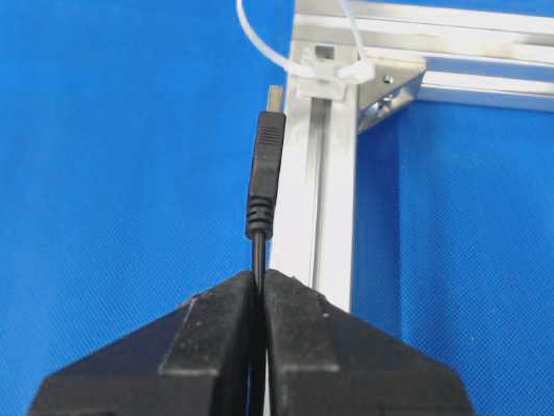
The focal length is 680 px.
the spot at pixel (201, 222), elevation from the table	0 inches.
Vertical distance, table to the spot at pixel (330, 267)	1 inch.
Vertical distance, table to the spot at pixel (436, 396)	7 inches.
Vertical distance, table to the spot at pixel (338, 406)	7 inches.
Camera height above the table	9 inches.
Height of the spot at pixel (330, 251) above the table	1 inch.
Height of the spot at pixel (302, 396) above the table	7 inches.
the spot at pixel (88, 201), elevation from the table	0 inches.
